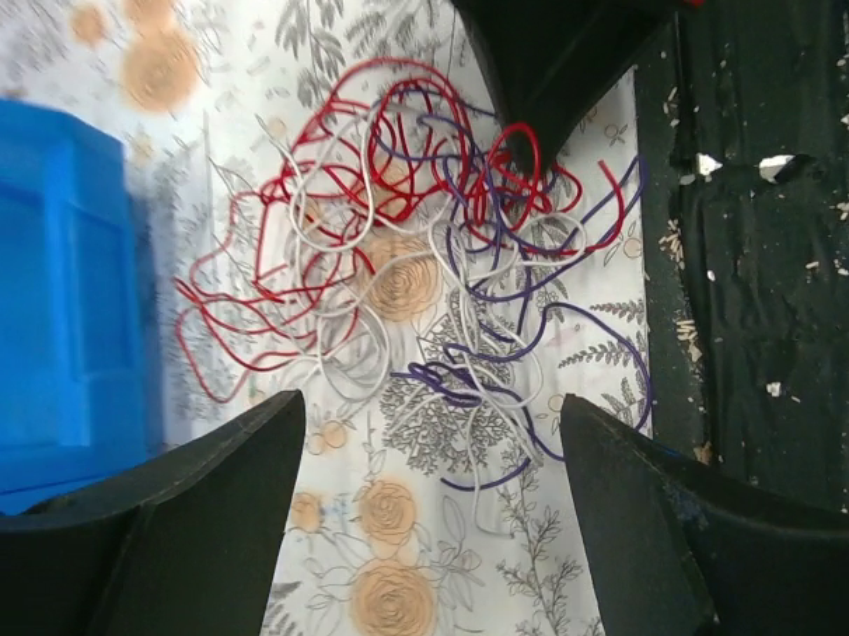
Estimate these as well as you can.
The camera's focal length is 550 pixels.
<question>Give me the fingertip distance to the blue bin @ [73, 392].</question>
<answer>approximately 16.1 cm</answer>
